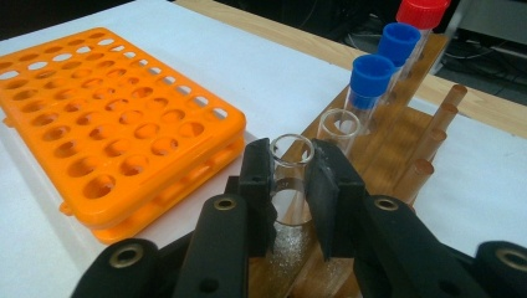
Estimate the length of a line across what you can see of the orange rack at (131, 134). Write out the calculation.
True span ≈ 12.5 cm
Edges: (41, 165), (170, 68)
Span in pixels = √((170 - 41)² + (165 - 68)²) = 161 px
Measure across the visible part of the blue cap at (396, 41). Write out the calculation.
True span ≈ 1.5 cm
Edges: (383, 33), (412, 51)
Span in pixels = √((412 - 383)² + (51 - 33)²) = 34 px
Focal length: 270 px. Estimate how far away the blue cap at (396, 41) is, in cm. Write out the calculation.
Depth = focal length × true span / span in pixels = 270 × 1.5 / 34 = 11.9 cm
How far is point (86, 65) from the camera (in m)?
0.25
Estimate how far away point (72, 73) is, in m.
0.24
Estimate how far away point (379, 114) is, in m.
0.14
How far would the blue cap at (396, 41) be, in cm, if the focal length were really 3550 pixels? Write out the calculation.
Depth = focal length × true span / span in pixels = 3550 × 1.5 / 34 = 156.6 cm
